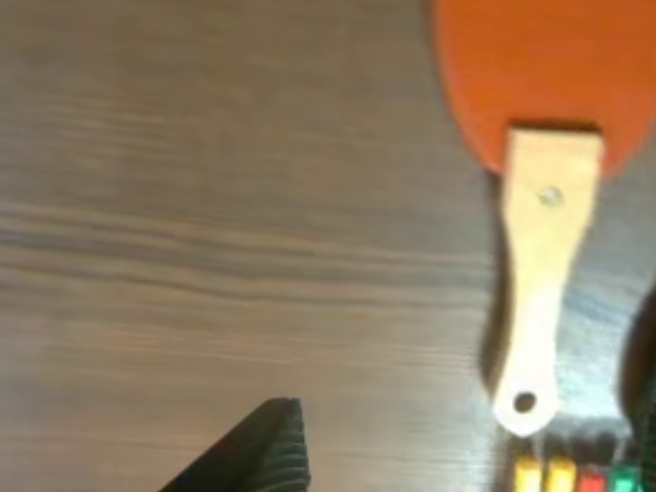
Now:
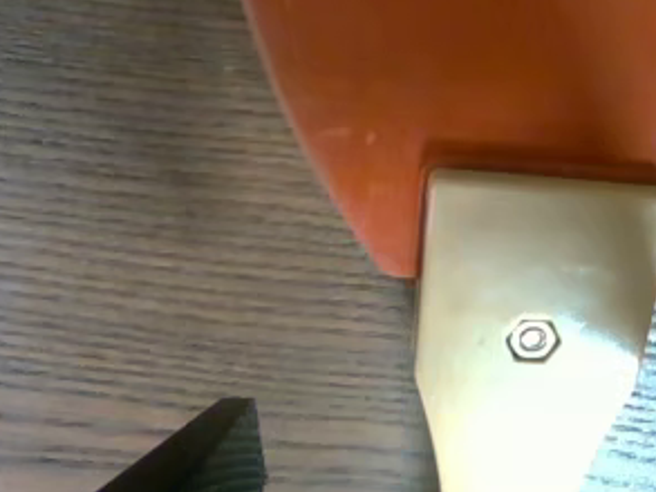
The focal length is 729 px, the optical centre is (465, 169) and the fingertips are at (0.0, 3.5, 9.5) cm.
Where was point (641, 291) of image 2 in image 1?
[593, 175]
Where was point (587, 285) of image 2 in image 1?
[572, 173]
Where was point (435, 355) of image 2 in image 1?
[512, 203]
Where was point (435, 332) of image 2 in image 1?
[512, 193]
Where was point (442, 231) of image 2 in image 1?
[514, 152]
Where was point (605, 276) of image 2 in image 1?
[579, 169]
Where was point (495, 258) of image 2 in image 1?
[535, 162]
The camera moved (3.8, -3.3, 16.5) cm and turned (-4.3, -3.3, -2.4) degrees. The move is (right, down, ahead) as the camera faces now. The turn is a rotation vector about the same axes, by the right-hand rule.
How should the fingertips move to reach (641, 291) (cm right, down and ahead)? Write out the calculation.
Match in image 1: (593, 175)
Lens distortion: small
Without the rotation = (593, 175) rotated by (4.3, 3.3, 2.4) degrees = (638, 126)
Disparity in y = 126 − 291 = -165 px
Pixels from centre = 126 − 169 = -43 px
Depth = (focal length × move down − pixels from centre × move ahead) ÷ disparity = (729 × (-3.3) − (-43) × 16.5) ÷ (-165) = (-2405.7 − (-709.5)) ÷ (-165) = -1696.2 ÷ (-165) = 10.3 cm
Right of the camera = (x − centre x) × depth ÷ focal length = (641 − 465) × 10.3 ÷ 729 = 2.5 cm
Down from the camera = (y − centre y) × depth ÷ focal length = (291 − 169) × 10.3 ÷ 729 = 1.7 cm
Offset = (right, down, depth) − fingertips = (2.5, 1.7, 10.3) − (0.0, 3.5, 9.5) = (2.5, -1.8, 0.8) cm
Between the fingers? maybe
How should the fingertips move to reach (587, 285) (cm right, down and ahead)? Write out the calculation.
Match in image 1: (572, 173)
Lens distortion: small
Without the rotation = (572, 173) rotated by (4.3, 3.3, 2.4) degrees = (616, 123)
Disparity in y = 123 − 285 = -162 px
Pixels from centre = 123 − 169 = -46 px
Depth = (focal length × move down − pixels from centre × move ahead) ÷ disparity = (729 × (-3.3) − (-46) × 16.5) ÷ (-162) = (-2405.7 − (-759)) ÷ (-162) = -1646.7 ÷ (-162) = 10.2 cm
Right of the camera = (x − centre x) × depth ÷ focal length = (587 − 465) × 10.2 ÷ 729 = 1.7 cm
Down from the camera = (y − centre y) × depth ÷ focal length = (285 − 169) × 10.2 ÷ 729 = 1.6 cm
Offset = (right, down, depth) − fingertips = (1.7, 1.6, 10.2) − (0.0, 3.5, 9.5) = (1.7, -1.9, 0.7) cm
Between the fingers? maybe
